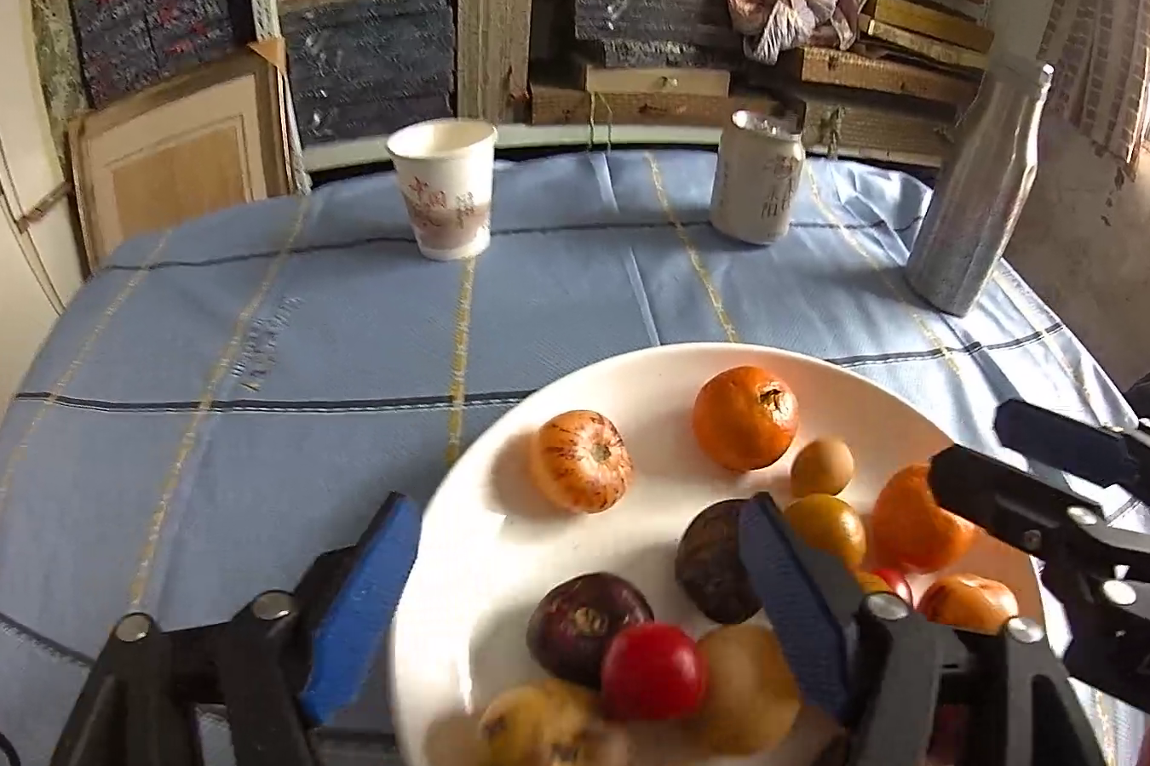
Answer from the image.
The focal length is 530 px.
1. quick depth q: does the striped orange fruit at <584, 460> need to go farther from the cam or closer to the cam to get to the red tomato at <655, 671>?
Closer.
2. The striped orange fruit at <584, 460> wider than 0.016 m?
Yep.
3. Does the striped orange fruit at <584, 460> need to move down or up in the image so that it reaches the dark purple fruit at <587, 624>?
Down.
